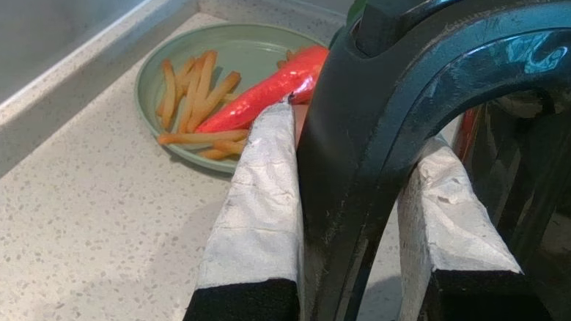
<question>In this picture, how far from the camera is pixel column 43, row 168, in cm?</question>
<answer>It's about 38.1 cm away.</answer>
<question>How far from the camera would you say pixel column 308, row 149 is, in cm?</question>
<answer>That's 11.8 cm.</answer>
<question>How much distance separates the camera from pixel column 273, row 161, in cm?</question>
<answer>Roughly 10.9 cm.</answer>
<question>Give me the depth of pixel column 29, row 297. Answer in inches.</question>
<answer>Somewhere near 12.2 in.</answer>
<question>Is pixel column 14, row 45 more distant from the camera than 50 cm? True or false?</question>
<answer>False</answer>
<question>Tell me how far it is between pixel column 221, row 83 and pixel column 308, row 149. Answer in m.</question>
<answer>My estimate is 0.345 m.</answer>
